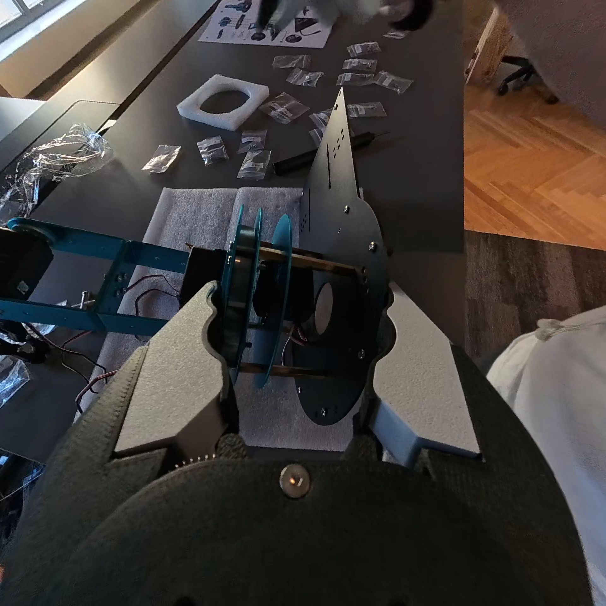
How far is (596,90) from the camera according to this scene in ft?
0.547

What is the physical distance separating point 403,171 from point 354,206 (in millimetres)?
264

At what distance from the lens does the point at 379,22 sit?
553 millimetres

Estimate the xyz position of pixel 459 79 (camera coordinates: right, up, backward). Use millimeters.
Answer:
(275, 395, -448)

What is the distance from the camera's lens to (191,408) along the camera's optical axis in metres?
0.068

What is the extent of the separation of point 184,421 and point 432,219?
1.142 ft

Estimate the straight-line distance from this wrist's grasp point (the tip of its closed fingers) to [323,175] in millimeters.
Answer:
115

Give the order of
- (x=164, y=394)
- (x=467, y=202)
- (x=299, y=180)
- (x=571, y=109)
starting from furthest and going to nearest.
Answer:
(x=571, y=109) → (x=467, y=202) → (x=299, y=180) → (x=164, y=394)

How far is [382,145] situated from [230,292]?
0.385 meters

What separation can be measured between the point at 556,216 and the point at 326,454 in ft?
7.257

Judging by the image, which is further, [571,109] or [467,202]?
[571,109]

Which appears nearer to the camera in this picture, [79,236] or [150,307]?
[79,236]

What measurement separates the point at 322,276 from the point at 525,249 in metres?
1.892

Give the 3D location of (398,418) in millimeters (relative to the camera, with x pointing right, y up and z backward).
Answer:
(24, -29, -65)

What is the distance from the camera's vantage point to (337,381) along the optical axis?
5.94 inches

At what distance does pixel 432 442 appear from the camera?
60mm

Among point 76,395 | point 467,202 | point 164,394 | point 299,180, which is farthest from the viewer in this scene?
point 467,202

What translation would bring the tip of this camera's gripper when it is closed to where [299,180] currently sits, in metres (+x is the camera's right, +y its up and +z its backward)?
(-0.005, 0.160, -0.208)

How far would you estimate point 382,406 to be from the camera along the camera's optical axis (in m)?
0.068

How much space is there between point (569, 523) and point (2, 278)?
235 mm

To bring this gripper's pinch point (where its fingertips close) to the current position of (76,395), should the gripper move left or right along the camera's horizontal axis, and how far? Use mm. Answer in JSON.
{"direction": "left", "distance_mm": 222}

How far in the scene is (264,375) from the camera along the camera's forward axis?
15.1 cm

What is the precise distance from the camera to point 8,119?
119.2 centimetres

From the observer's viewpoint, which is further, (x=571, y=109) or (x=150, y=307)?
(x=571, y=109)

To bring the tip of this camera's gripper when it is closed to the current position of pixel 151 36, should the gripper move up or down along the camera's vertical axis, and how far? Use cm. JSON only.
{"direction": "up", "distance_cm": 60.2}

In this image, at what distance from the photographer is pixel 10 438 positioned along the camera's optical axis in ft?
0.773

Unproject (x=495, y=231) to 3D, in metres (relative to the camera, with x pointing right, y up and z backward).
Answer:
(1.197, 0.446, -1.585)
